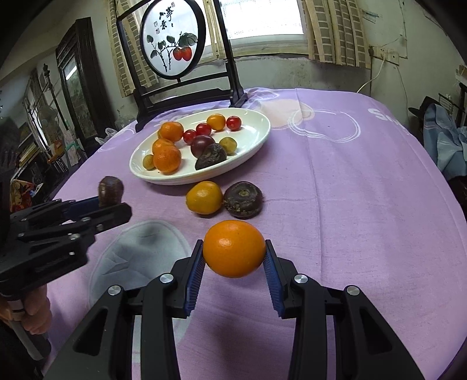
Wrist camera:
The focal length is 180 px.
Input: Depth to the red tomato seen at (x=234, y=122), please. Answer in cm. Use a full sentence.
Output: The depth of the red tomato seen at (x=234, y=122) is 32.2 centimetres.
Input: Measured side to side, is the small yellow fruit seen at (x=205, y=197) larger than 5.3 centimetres?
Output: no
Input: I need to know which of the white plate and the small yellow fruit seen at (x=205, y=197) is farther from the camera. Use a full sentence.
Output: In this photo, of the white plate and the small yellow fruit seen at (x=205, y=197), the more distant one is the white plate.
Input: need distance the small yellow fruit seen at (x=205, y=197) to the red tomato seen at (x=234, y=122)
Answer in cm. Use a full sentence.
Output: A string stretched from the small yellow fruit seen at (x=205, y=197) to the red tomato seen at (x=234, y=122) would measure 20.1 centimetres.
